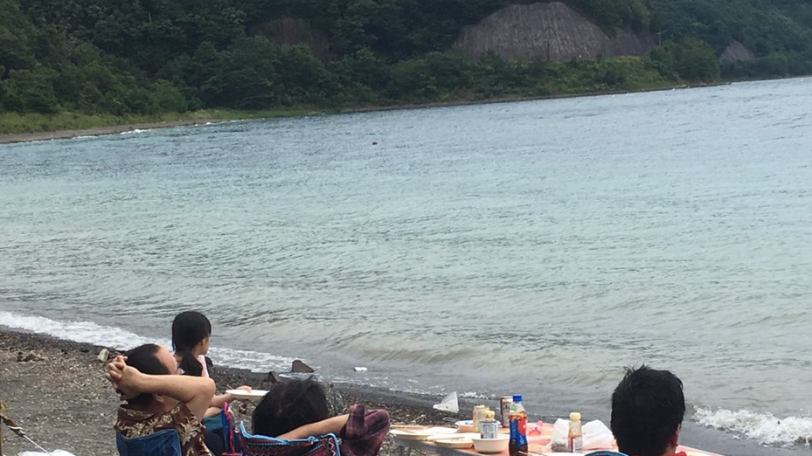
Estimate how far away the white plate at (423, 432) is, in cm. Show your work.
Edge pixels: (390, 429), (454, 433)
Actual size ≈ 27.7 cm
Size in pixels = √((454 − 390)² + (433 − 429)²) = 64 px
Focal length ≈ 1260 px
Distance = focal length × actual size ÷ size in pixels = 1260 × 27.7 ÷ 64 = 545.3 cm
